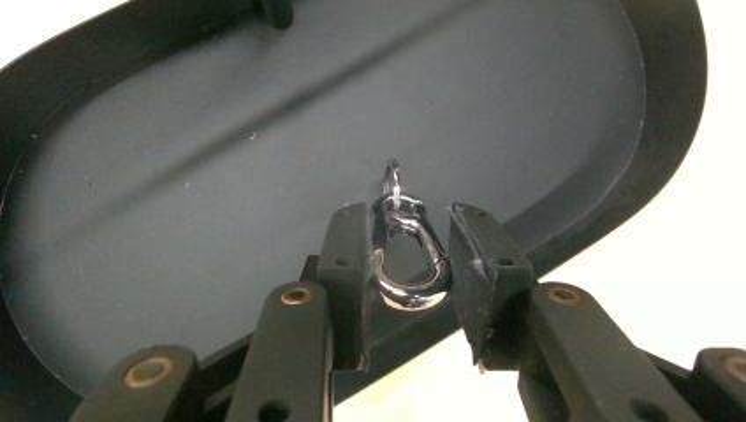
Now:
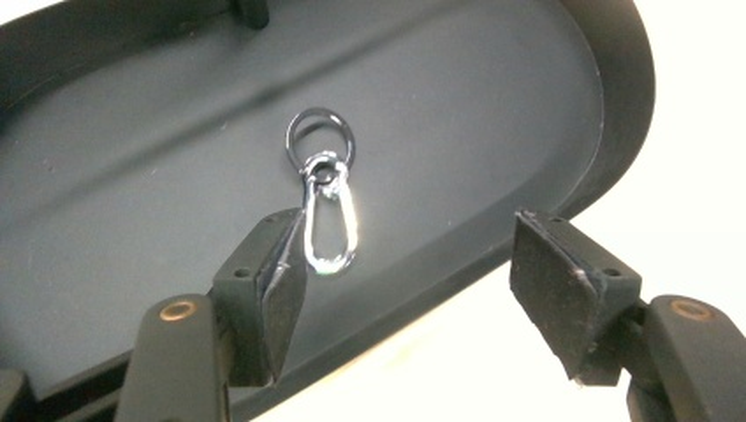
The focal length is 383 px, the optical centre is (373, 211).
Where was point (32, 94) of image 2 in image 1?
[63, 108]
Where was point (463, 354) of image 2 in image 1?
hidden
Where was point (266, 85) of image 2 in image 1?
[293, 91]
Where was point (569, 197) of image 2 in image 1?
[598, 206]
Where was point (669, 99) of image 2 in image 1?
[718, 90]
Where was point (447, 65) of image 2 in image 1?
[481, 63]
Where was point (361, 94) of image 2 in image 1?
[391, 97]
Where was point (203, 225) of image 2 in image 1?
[238, 238]
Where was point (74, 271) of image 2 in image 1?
[122, 284]
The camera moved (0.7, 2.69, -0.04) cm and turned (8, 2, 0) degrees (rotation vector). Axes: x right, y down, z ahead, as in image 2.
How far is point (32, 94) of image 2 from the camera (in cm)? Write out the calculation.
Same point in image 1: (63, 108)
Lens distortion: small
Corrected for the turn = (63, 108) rotated by (-8, -2, 0) degrees = (49, 161)
Shift in y = 161 - 94 = 67 px
Pixels from centre = 161 - 211 = -50 px
Depth = (focal length × move down - pixels from centre × move ahead) / shift = (383 × 2.69 - (-50) × (-0.04)) / 67 = (1030.27 - 2) / 67 = 1028.27 / 67 = 15.3 cm
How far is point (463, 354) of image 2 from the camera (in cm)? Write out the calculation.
Same point in image 1: hidden, so can't triangulate
Depth by eye ≈ 15.6 cm
